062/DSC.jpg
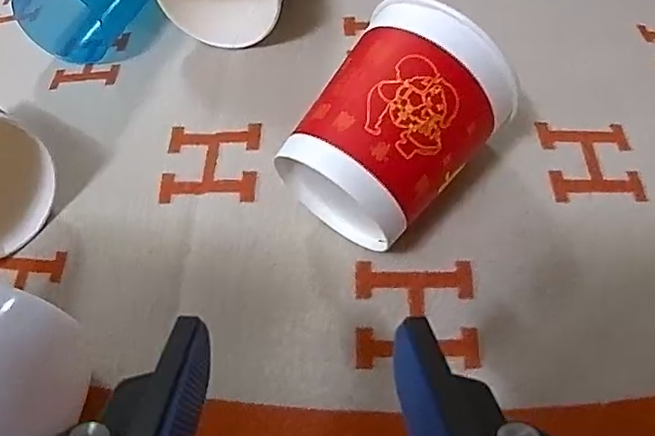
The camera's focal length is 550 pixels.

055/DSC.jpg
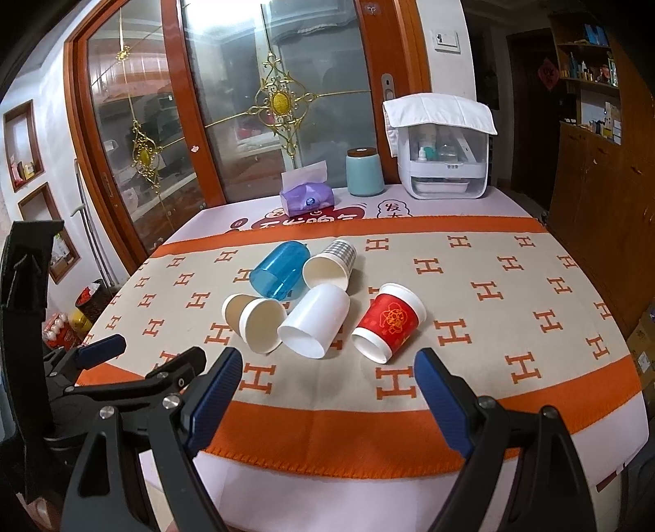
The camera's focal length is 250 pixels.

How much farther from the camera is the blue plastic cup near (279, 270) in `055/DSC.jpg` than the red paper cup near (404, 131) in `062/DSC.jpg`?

20.1 cm.

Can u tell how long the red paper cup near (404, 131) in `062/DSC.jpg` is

9.6 cm.

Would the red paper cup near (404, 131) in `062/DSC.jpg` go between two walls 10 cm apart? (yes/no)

Yes.

